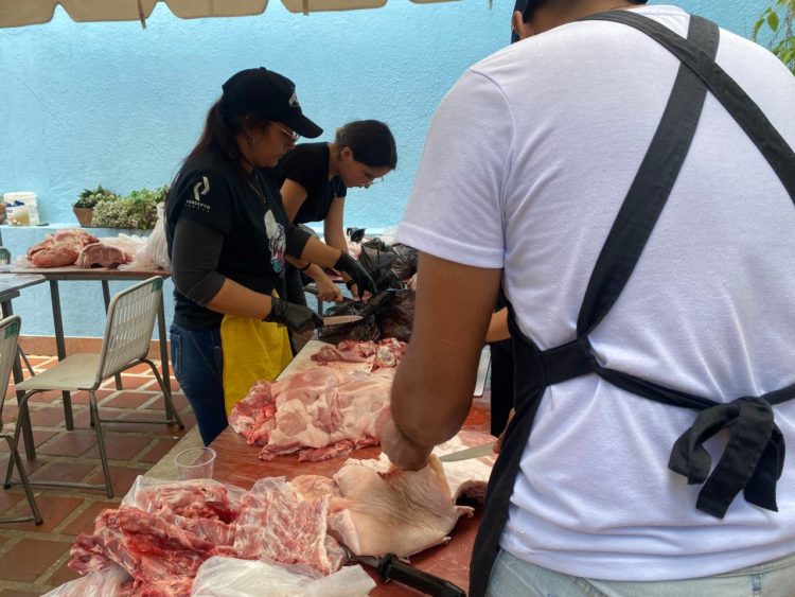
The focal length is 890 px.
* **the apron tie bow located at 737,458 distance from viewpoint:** 119.6 cm
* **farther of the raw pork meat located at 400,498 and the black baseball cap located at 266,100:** The black baseball cap
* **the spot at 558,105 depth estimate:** 119.9 cm
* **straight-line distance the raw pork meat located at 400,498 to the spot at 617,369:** 61.1 cm
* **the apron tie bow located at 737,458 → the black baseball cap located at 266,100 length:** 148.9 cm
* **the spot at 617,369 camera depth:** 119.3 cm
